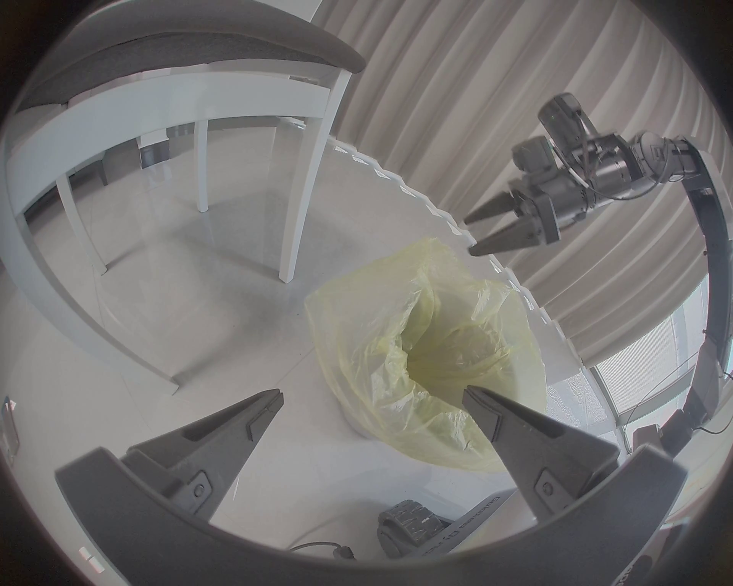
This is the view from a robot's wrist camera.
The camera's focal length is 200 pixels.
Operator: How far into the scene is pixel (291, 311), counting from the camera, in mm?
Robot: 431
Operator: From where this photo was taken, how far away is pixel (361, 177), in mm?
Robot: 1056
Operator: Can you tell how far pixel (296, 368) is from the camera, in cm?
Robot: 36.6
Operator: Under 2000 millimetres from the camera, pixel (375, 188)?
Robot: yes
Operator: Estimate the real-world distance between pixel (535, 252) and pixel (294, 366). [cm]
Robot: 136.8
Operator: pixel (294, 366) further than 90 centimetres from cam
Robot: no
